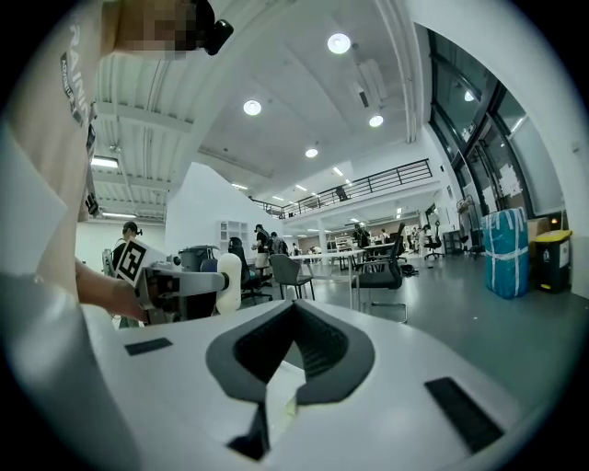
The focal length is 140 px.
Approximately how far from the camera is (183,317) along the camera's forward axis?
0.530 ft

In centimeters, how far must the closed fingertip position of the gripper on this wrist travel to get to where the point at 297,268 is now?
157.8

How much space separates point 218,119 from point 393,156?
22.580 ft

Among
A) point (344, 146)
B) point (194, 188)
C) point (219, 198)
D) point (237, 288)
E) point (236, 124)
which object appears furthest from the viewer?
point (344, 146)

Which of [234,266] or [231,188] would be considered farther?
[231,188]

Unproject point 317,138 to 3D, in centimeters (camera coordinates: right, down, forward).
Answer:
(101.0, -416.2, 539.0)

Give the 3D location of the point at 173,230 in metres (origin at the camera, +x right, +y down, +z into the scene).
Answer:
(-2.579, -0.051, 2.397)

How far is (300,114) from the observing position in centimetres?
417.9

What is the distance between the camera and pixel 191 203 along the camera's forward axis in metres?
2.94

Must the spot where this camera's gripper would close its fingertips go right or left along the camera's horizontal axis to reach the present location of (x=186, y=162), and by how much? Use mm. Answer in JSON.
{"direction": "left", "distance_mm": 1727}

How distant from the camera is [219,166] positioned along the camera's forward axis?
6408 mm

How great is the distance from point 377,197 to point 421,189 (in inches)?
66.05

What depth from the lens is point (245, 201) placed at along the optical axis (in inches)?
176.56

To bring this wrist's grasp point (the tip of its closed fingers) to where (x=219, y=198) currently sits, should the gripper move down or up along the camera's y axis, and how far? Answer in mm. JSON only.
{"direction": "up", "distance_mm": 1066}

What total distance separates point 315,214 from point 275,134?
155.97 inches

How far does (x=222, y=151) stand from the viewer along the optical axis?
544.5 cm

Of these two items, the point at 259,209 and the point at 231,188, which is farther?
the point at 259,209

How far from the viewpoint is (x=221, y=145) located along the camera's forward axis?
5.10 meters

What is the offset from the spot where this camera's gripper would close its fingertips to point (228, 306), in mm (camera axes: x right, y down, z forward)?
(-85, 50, 62)

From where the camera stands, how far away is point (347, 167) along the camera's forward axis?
6.62m

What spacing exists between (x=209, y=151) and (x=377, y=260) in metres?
7.39

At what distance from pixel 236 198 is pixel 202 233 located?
5.339 feet

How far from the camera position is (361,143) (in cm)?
515.8

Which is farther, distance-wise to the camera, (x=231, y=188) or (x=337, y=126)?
(x=337, y=126)

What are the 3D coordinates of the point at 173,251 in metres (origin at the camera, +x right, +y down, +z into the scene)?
(-2.529, 0.391, 2.338)

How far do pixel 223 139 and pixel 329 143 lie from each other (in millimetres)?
4707

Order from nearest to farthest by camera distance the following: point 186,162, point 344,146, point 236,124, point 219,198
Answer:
point 186,162
point 219,198
point 236,124
point 344,146
